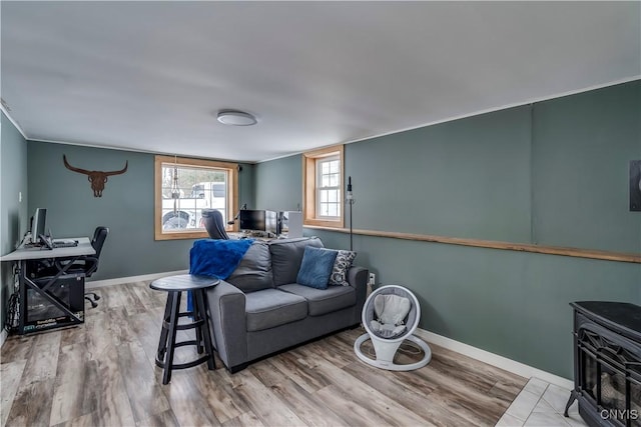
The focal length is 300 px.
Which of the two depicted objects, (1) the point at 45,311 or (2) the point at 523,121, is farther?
(1) the point at 45,311

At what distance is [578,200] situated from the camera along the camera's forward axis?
7.28 ft

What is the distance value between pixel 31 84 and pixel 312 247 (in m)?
2.80

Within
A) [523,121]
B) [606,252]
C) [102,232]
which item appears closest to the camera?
[606,252]

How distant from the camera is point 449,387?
2.27 metres

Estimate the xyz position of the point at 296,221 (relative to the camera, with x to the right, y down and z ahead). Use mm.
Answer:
(-335, 114, 4297)

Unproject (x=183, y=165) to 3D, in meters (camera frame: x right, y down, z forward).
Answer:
(-2.45, -0.86, 5.40)

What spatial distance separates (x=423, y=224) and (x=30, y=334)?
416 centimetres

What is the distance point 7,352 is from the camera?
8.72 ft

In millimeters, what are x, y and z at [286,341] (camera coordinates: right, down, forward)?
(-303, 1157, 2725)

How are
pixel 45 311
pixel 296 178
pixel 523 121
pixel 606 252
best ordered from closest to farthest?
pixel 606 252 < pixel 523 121 < pixel 45 311 < pixel 296 178

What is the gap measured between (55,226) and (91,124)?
6.56 ft

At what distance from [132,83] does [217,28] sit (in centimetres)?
108

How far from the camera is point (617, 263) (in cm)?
204

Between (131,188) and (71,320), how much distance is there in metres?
2.30

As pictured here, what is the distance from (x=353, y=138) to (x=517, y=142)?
1850 mm

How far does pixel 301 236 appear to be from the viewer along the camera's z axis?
14.5ft

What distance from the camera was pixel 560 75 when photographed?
1.97 metres

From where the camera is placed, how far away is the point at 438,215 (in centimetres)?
307

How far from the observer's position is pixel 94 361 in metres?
2.55

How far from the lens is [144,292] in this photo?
4461mm

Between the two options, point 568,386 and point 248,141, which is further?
point 248,141

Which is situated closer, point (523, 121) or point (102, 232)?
point (523, 121)
